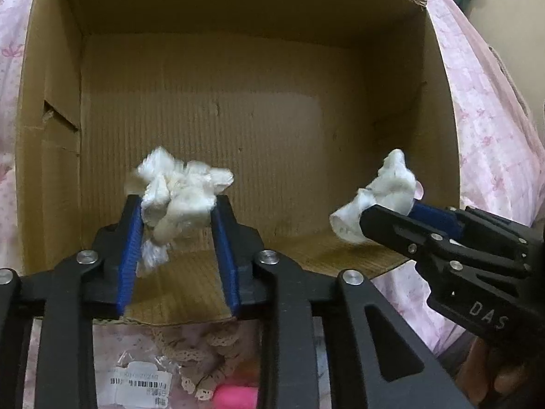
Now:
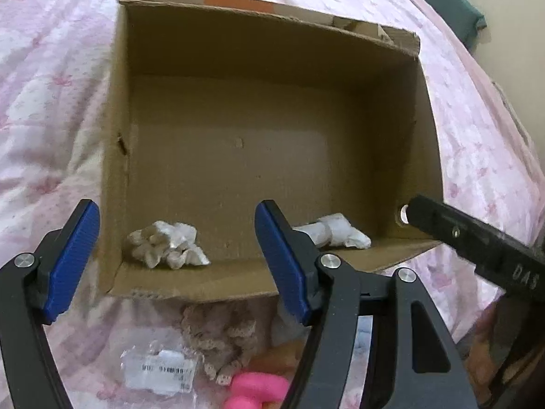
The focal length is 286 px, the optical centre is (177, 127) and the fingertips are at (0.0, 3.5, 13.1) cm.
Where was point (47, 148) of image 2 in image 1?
out of view
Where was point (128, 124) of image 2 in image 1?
[76, 93]
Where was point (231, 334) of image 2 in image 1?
[211, 341]
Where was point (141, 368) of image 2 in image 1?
[110, 382]
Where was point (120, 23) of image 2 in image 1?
out of view
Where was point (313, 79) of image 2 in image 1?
[302, 31]
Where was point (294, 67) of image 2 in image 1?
[277, 15]
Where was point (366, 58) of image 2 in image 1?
[366, 7]
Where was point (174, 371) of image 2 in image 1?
[146, 384]
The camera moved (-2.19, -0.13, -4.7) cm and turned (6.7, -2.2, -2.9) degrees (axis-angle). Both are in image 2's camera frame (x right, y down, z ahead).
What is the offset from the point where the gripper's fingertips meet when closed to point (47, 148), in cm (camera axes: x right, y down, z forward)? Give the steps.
In image 1: out of view, so can't triangulate
Depth ~ 26.7 cm
Right of the camera ~ -13.1 cm
Down from the camera ~ 2.1 cm
From the fingertips = (right, down, depth) - fingertips = (-13.1, 2.1, 26.7) - (0.0, 3.5, 13.1) = (-13.1, -1.4, 13.6) cm
Would closing now pinch that exact spot? no
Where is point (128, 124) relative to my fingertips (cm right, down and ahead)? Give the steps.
In image 1: (76, 93)
Lens distortion: too large to triangulate
Depth ~ 24.7 cm
Right of the camera = (x - centre x) * depth / focal length = (128 - 177) * 24.7 / 286 = -4.2 cm
Down from the camera = (y - centre y) * depth / focal length = (124 - 127) * 24.7 / 286 = -0.3 cm
From the fingertips = (right, down, depth) - fingertips = (-4.2, -0.3, 24.7) - (0.0, 3.5, 13.1) = (-4.2, -3.8, 11.6) cm
Would closing now pinch that exact spot? no
